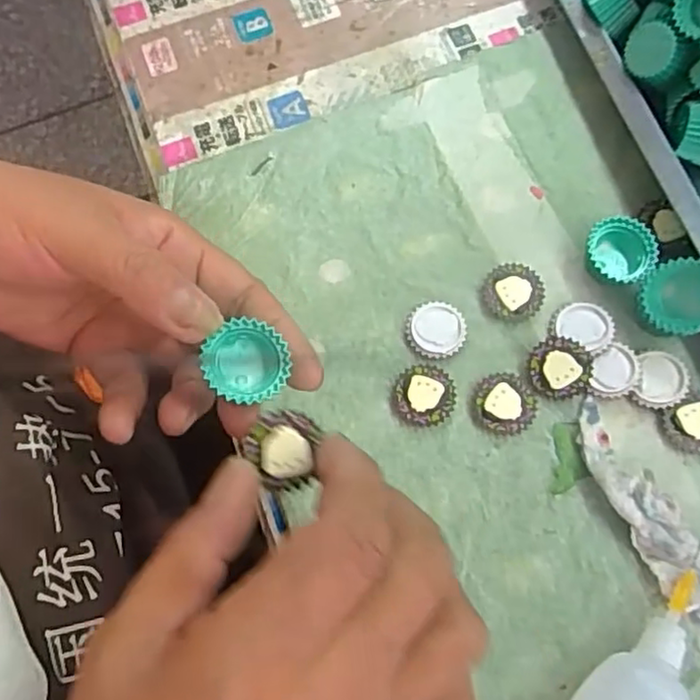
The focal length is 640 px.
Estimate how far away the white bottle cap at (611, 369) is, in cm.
29.4
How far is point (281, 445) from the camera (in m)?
0.22
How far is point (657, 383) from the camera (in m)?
0.29
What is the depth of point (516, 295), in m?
0.30
